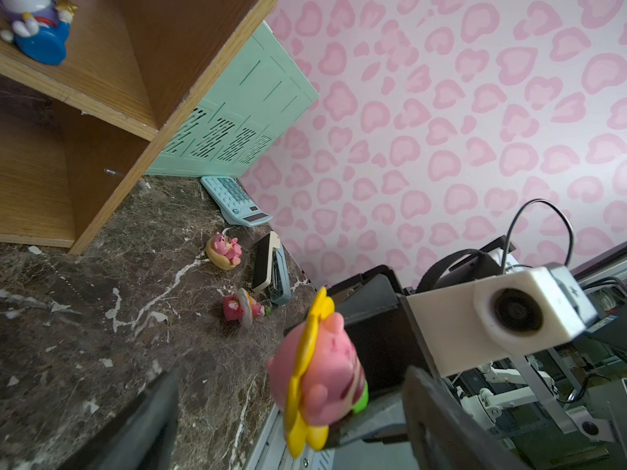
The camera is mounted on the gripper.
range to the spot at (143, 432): 67 millimetres
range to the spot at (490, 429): 1073 millimetres
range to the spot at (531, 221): 636 millimetres
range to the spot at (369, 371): 191 millimetres
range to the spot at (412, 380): 95 millimetres
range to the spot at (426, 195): 679 millimetres
